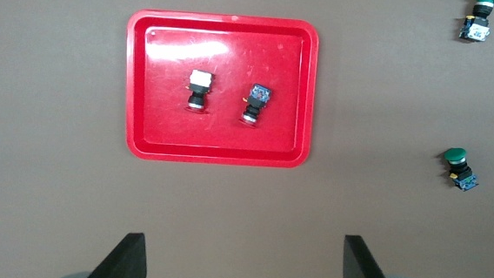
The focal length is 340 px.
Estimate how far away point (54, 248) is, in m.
0.666
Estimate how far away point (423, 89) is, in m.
0.643
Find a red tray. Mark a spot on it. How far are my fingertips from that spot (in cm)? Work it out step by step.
Where the fingertips would meet: pixel (245, 255), depth: about 16.4 cm
Red tray: pixel (247, 50), depth: about 61.7 cm
Forward = object depth - fingertip depth = 61.7 - 16.4 = 45.3 cm
Right of the fingertips: about -2.4 cm
Down from the fingertips: about -20.3 cm
Straight-line distance = sqrt(forward^2 + right^2 + down^2) = sqrt(45.3^2 + (-2.4)^2 + (-20.3)^2) = 49.7 cm
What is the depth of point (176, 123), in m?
0.635
